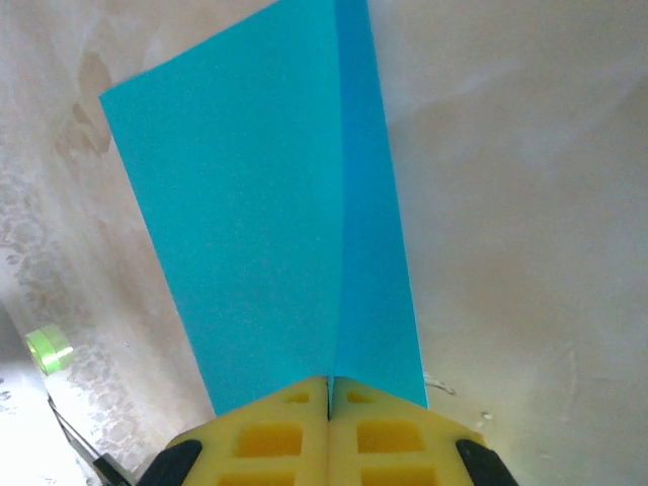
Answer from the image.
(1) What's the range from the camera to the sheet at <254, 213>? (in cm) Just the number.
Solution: 9.6
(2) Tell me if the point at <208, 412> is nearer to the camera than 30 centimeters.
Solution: yes
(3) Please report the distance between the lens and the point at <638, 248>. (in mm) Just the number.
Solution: 49
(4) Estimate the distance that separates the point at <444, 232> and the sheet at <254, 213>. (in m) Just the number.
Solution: 0.048
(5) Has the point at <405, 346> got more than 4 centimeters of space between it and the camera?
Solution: yes
